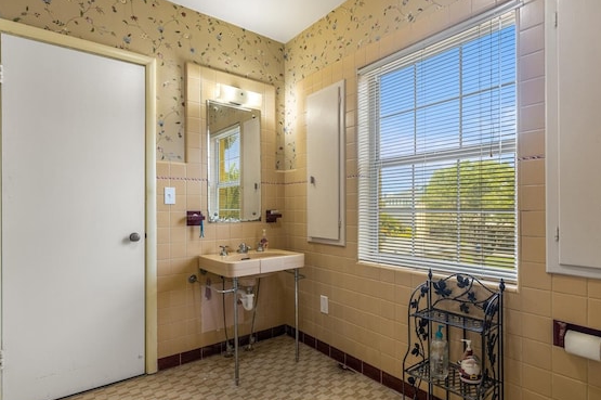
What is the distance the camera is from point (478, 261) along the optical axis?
5.86ft

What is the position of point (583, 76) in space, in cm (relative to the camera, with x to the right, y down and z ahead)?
(113, -49, 140)

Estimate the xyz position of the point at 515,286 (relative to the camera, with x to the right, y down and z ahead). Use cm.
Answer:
(101, 41, 161)

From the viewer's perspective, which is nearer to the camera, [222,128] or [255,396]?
[255,396]

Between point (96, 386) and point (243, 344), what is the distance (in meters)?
1.06

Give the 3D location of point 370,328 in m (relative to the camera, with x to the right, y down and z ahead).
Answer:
(0.47, 0.87, 2.28)

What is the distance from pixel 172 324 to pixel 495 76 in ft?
8.32

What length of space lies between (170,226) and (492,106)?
7.00 feet

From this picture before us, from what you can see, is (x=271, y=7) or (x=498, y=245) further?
(x=271, y=7)

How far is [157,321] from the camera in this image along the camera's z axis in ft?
7.77

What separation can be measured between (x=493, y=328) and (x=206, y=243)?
1.95 meters

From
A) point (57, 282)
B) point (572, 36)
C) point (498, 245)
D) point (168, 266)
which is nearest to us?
point (572, 36)

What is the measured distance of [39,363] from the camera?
1.95m

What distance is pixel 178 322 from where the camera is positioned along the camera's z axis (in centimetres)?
247

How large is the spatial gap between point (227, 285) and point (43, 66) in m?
1.87

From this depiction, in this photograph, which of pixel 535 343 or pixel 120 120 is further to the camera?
pixel 120 120

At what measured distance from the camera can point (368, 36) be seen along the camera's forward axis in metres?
2.35

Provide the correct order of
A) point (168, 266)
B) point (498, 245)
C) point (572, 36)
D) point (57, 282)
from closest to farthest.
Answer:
point (572, 36) → point (498, 245) → point (57, 282) → point (168, 266)

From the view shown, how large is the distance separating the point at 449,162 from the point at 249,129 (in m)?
1.64

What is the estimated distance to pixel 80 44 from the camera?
211 cm

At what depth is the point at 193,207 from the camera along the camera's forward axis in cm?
256

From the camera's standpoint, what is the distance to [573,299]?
1425 millimetres

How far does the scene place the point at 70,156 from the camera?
6.81ft
